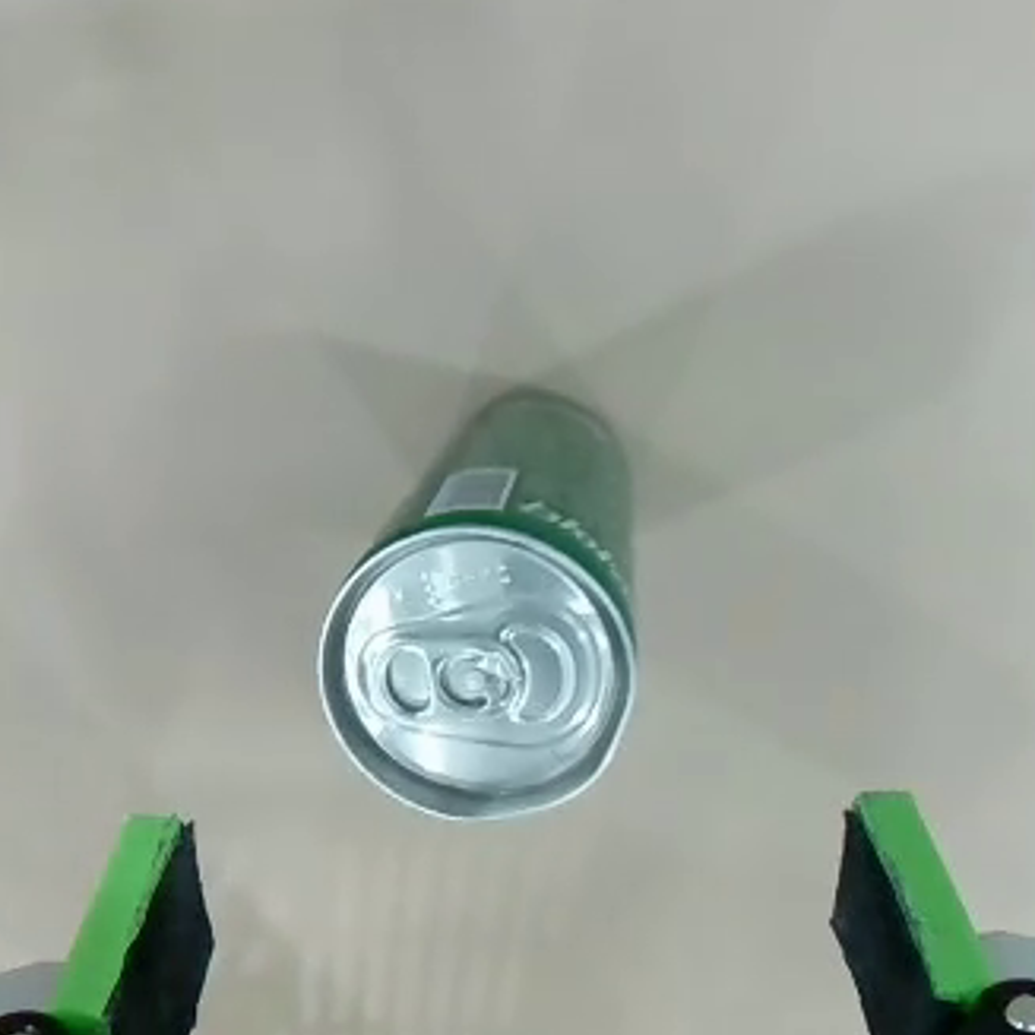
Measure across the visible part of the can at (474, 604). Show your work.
True size: about 4.8 cm
Endpoints: (333, 604), (631, 604)
Size in pixels = 631 - 333 = 298 px
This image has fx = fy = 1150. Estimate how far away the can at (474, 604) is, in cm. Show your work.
Distance from the camera = focal length * true size / size in pixels = 1150 * 4.8 / 298 = 18.5 cm
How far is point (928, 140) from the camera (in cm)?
27.2
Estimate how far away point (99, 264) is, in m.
0.29
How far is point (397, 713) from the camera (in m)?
0.19
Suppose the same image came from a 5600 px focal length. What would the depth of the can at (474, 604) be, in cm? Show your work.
Distance from the camera = focal length * true size / size in pixels = 5600 * 4.8 / 298 = 90.2 cm
